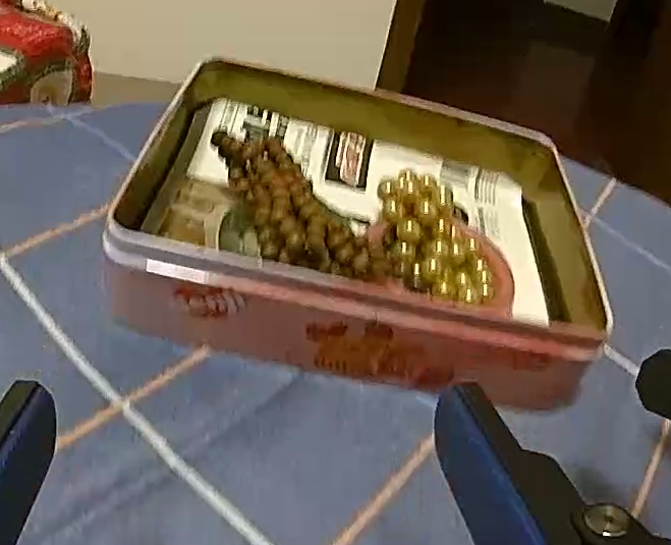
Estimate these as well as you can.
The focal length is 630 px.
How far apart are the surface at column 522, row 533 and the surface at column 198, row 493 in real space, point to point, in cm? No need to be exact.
Best guess: 14 centimetres.

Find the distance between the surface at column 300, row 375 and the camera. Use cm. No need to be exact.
It's about 24 centimetres away.

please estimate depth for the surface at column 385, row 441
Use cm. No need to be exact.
It's 23 centimetres away.

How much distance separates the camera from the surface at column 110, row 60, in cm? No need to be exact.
It's about 138 centimetres away.

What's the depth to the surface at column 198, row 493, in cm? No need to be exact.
Roughly 20 centimetres from the viewpoint.

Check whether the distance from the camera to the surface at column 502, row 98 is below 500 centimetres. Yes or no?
Yes.

